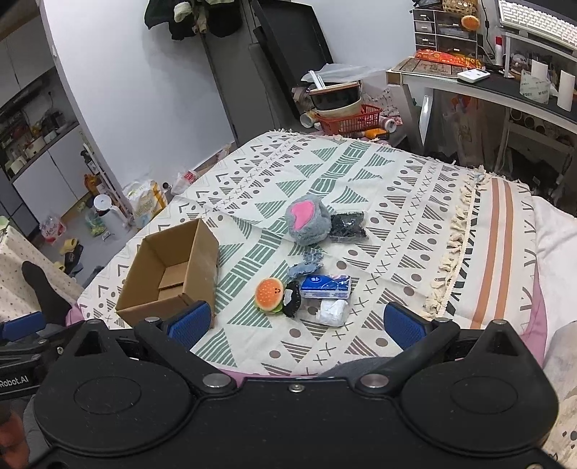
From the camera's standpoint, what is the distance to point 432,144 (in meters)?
0.929

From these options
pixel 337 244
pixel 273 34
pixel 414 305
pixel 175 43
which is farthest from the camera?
pixel 175 43

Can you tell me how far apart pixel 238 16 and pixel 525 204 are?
1.528m

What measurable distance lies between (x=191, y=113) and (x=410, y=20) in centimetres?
139.2

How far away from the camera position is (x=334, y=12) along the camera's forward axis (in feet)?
2.740

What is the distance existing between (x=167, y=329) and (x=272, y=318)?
0.334 m

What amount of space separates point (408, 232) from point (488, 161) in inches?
23.95

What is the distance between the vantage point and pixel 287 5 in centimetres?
78.2

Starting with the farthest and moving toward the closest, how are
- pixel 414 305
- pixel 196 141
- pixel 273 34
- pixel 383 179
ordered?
pixel 196 141 > pixel 273 34 > pixel 383 179 > pixel 414 305

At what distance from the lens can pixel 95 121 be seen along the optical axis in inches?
41.87

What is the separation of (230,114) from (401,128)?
1.344 m

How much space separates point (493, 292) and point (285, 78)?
0.906 metres

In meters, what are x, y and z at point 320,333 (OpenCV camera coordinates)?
(0.036, 0.141, 0.379)

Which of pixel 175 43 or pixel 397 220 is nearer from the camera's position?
pixel 397 220

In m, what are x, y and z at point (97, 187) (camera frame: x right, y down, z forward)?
(-1.505, -0.377, 1.607)

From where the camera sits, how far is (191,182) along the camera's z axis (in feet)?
5.087

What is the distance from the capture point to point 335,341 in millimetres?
360

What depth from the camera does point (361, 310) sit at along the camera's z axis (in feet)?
1.269

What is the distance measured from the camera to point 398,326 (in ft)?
0.353

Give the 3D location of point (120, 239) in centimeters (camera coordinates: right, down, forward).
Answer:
(-111.9, 0.9, 145.8)

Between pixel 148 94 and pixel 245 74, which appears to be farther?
pixel 245 74

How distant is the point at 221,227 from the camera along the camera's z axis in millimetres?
603
